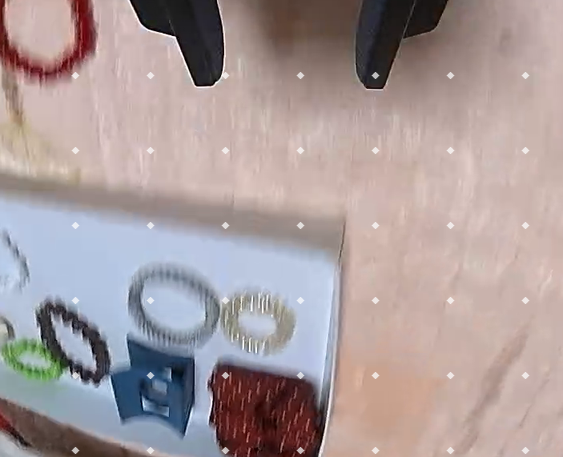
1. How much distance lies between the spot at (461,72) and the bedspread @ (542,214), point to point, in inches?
About 3.1 inches.
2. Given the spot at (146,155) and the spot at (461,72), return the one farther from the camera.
The spot at (146,155).
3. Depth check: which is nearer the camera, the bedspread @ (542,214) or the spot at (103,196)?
The bedspread @ (542,214).
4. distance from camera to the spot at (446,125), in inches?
About 7.6 inches.
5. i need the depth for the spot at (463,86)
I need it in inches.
About 7.1 inches.
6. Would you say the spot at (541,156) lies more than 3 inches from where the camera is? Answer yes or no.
Yes.
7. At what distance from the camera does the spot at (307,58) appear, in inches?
About 7.4 inches.
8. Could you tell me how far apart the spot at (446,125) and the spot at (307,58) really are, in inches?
About 2.5 inches.
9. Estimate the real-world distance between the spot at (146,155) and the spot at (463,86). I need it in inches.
About 5.8 inches.
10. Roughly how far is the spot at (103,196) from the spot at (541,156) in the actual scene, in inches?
About 8.1 inches.
